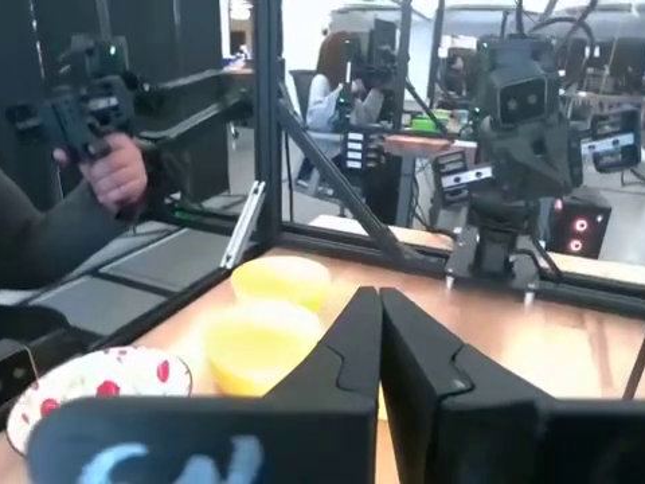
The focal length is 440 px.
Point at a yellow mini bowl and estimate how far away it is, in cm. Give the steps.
Pixel: (288, 277)
Endpoints: (233, 272), (329, 288)
Apparent span = √((329 - 233)² + (288 - 272)²) = 97 px
True span ≈ 13.0 cm
Distance from the camera = focal length × true span / apparent span = 440 × 13.0 / 97 = 59.0 cm
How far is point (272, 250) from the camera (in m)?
0.785
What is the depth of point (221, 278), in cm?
69.2
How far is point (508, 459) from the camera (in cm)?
4.5
